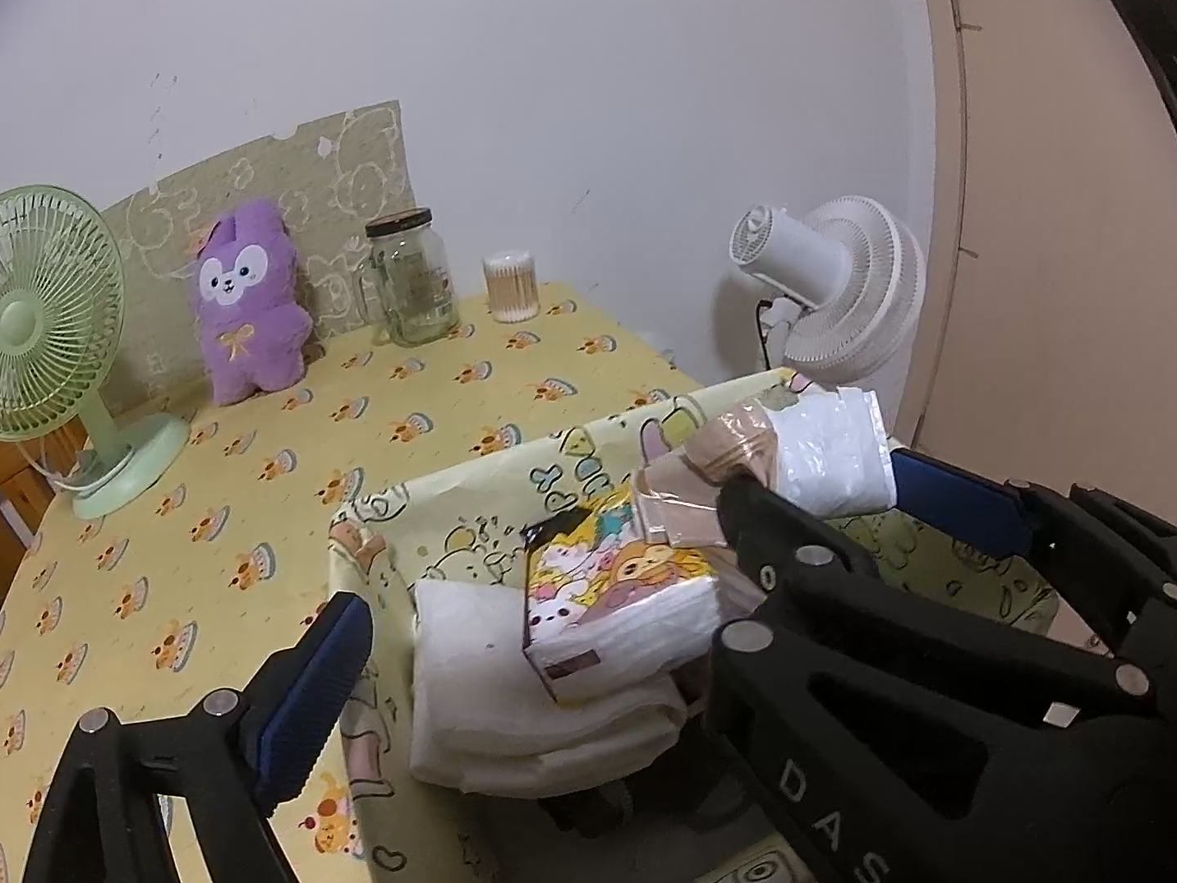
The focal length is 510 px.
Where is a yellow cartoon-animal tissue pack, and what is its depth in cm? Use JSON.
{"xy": [621, 609], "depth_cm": 12.0}
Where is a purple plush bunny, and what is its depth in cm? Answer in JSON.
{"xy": [255, 328], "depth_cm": 45.6}
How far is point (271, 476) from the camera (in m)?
0.363
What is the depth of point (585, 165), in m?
0.592
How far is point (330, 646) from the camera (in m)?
0.086
